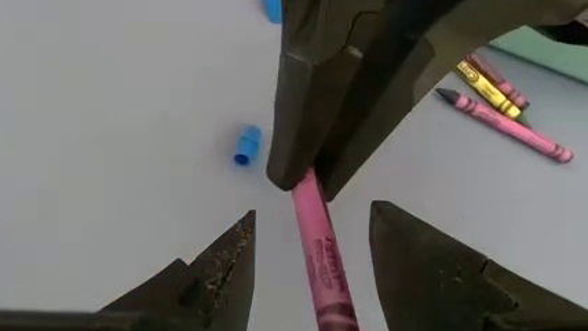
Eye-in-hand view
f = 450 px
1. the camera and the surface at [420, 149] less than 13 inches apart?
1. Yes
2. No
1
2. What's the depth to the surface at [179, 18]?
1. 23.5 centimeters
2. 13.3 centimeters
1
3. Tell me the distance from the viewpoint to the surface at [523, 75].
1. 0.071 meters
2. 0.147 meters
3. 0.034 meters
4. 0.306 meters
4
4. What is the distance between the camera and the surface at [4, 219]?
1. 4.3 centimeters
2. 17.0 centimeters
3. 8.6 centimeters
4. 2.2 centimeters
2
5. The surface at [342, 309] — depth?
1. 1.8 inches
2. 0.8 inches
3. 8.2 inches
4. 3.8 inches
4
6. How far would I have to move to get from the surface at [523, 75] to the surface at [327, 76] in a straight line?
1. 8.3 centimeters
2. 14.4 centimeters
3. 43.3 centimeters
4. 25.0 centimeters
4
